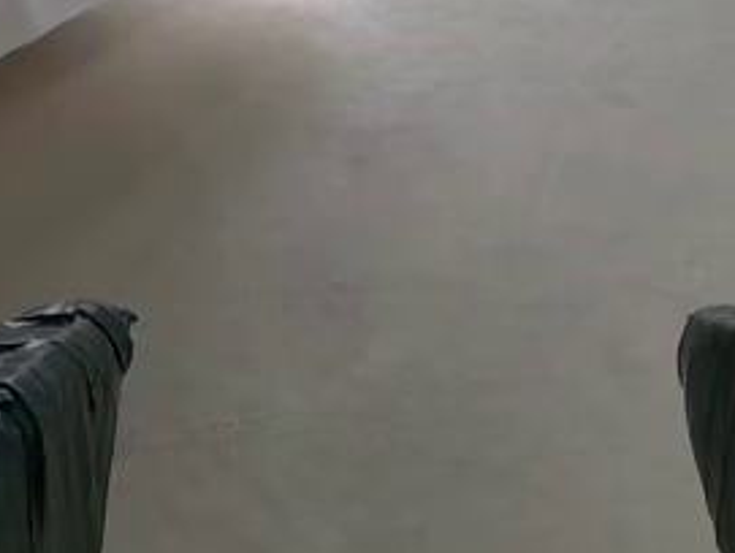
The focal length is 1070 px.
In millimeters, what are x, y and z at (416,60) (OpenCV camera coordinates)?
(10, -44, 220)

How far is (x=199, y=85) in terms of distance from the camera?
0.681 feet

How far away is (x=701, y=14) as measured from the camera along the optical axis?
0.24 m

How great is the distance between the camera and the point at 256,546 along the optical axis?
0.510 ft

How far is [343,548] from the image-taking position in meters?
0.16

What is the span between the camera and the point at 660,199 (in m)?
0.20

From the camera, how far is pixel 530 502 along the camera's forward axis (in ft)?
0.54

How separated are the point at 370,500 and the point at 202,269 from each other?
0.05m

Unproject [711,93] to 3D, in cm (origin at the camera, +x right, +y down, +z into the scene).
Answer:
(7.0, -3.8, 22.3)

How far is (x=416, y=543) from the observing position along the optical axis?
15.8cm

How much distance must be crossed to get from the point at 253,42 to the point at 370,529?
4.18 inches

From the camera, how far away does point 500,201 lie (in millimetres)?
200

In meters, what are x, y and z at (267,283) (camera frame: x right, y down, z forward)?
(-0.017, 0.001, 0.184)

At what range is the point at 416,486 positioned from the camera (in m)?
0.16
